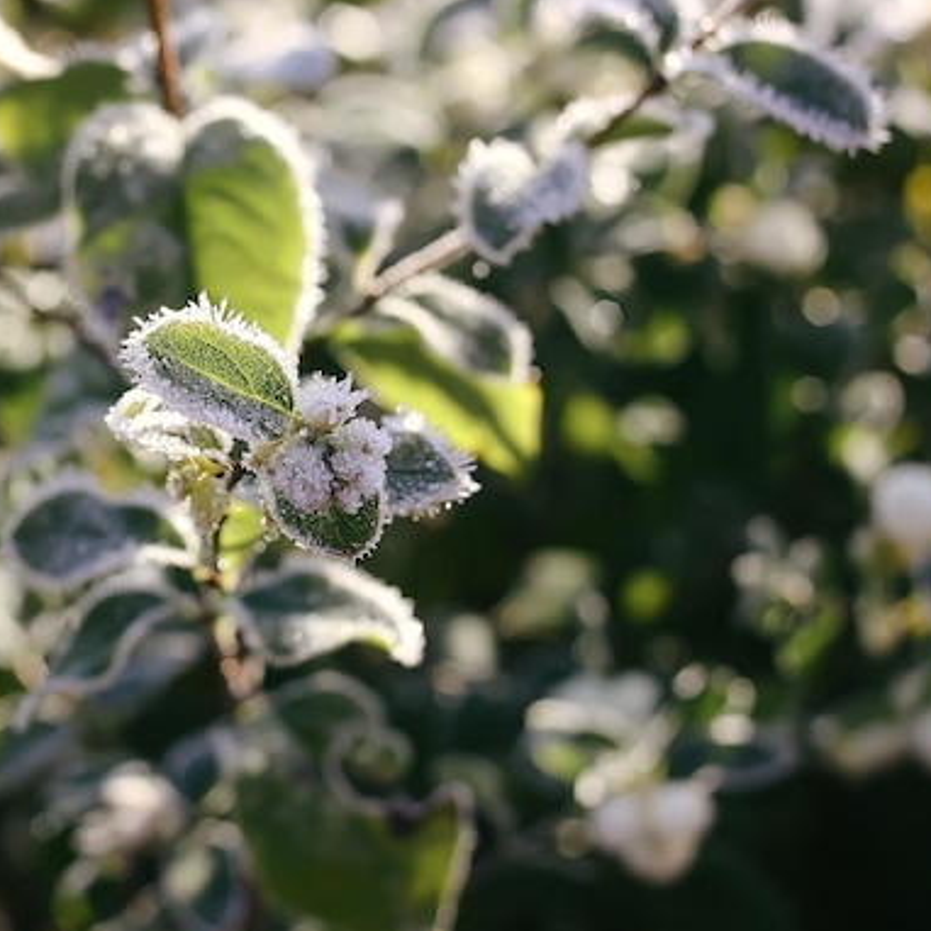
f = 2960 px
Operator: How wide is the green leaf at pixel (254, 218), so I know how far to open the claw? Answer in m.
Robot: Approximately 0.016 metres.
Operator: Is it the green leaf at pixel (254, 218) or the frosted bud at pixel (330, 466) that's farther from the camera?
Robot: The green leaf, I'd say.
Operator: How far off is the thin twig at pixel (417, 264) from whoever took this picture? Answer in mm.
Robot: It's about 361 millimetres away.
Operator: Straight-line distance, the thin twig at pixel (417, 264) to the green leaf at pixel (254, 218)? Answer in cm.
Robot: 3.2 centimetres
